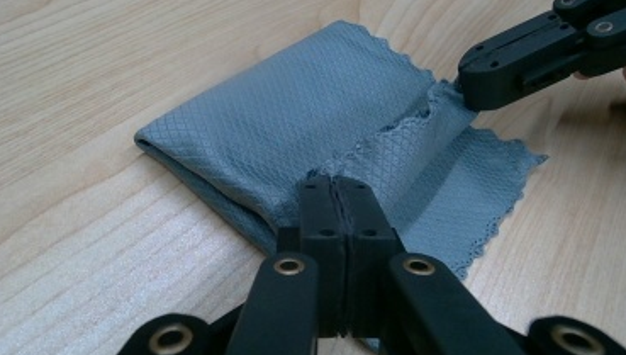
Input: Any cloth in view?
Output: Yes.
